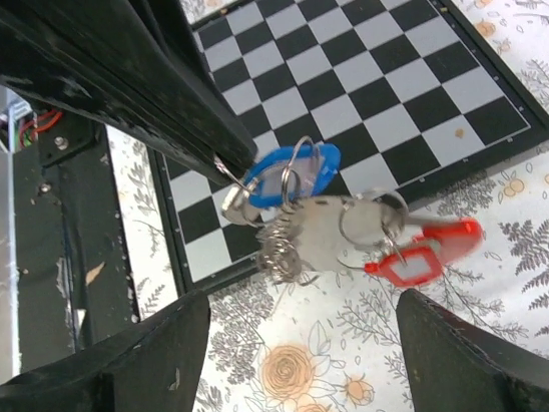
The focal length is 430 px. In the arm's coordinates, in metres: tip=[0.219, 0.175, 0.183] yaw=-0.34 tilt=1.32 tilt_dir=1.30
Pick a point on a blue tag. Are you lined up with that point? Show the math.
Blue tag: pixel (317, 177)
Going straight down, the gripper lands at: (374, 374)
Gap right in the picture ≈ 0.011 m (measured parallel to the ground, though from here the point appears left of the landing spot)
Gap up in the picture ≈ 0.036 m
Picture right, in the arm's axes = (cos(yaw), sin(yaw)) = (cos(-0.34), sin(-0.34)) = (0.943, -0.333)
Picture up, in the arm's axes = (-sin(yaw), cos(yaw)) = (0.333, 0.943)
Move = gap right × picture right + gap up × picture up = 0.011 × (0.943, -0.333) + 0.036 × (0.333, 0.943) = (0.022, 0.030) m
Target = tip + move = (0.219, 0.175) + (0.022, 0.030) = (0.241, 0.205) m
Distance to move = √(0.022² + 0.030²) = 0.037 m
Lined up (within 0.02 m)? 0.037 ≥ 0.02, so no
